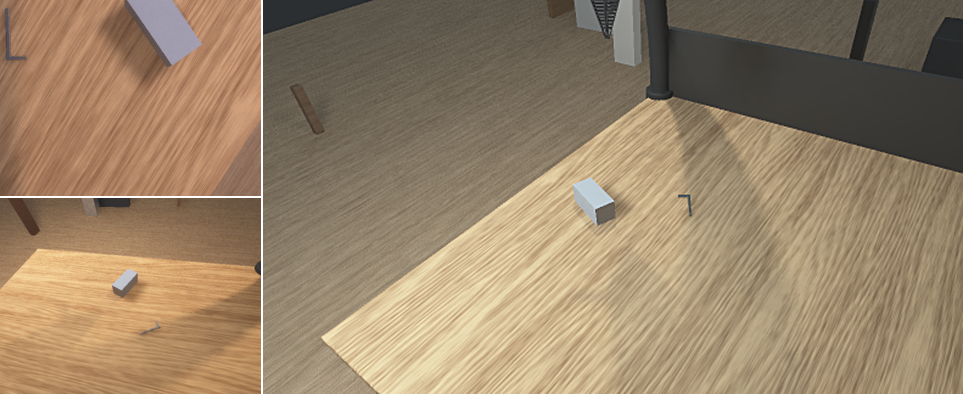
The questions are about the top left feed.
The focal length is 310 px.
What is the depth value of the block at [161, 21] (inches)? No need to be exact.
The camera is 16 inches from the block at [161, 21].
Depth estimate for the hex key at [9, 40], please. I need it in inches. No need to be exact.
Approximately 17 inches.
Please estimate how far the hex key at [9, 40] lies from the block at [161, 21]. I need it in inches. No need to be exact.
I get 8 inches.
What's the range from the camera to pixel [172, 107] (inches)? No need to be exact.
Looks like 18 inches.
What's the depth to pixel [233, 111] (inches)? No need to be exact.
That's 18 inches.
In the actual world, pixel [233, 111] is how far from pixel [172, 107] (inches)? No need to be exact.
Close to 4 inches.
